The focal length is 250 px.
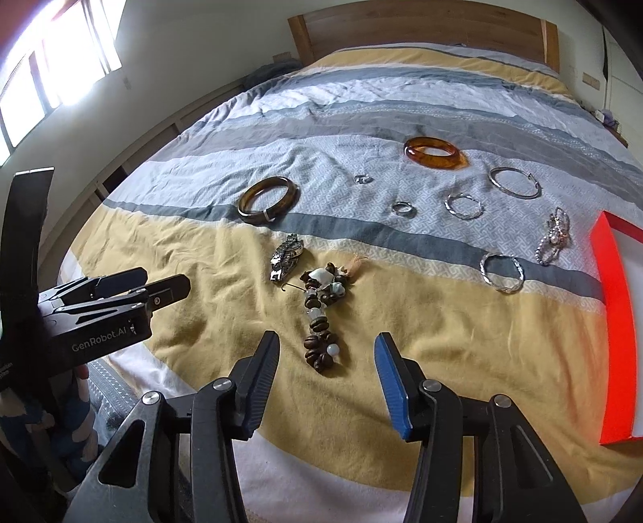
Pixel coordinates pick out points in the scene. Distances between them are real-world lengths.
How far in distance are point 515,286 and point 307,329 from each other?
15.9cm

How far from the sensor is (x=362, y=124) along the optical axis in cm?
36.4

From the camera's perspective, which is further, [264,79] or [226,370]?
[264,79]

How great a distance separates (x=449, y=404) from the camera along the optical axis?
6.3 cm

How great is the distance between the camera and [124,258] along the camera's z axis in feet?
0.992

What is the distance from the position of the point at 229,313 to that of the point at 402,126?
362mm

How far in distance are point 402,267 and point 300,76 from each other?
1.346 metres

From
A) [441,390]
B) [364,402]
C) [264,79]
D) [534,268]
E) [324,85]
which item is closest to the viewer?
[441,390]

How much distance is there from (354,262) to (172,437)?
0.167 metres

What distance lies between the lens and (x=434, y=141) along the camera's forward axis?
286 mm

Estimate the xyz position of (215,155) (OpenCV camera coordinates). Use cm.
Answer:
(-23.8, -25.1, 44.5)

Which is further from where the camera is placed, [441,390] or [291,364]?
[291,364]

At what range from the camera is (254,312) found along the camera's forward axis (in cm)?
18.5

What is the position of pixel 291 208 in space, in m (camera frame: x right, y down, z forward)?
(-0.037, -0.070, 0.254)

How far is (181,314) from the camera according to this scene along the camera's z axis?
0.199m

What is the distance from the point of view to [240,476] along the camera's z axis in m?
0.109

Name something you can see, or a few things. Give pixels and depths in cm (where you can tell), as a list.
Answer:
- crystal bracelet (554,237)
- silver watch (286,257): 20.7 cm
- amber bangle (435,153)
- red box (615,314)
- brown beaded bracelet (321,317)
- window (60,60)

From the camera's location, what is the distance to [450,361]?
133 mm
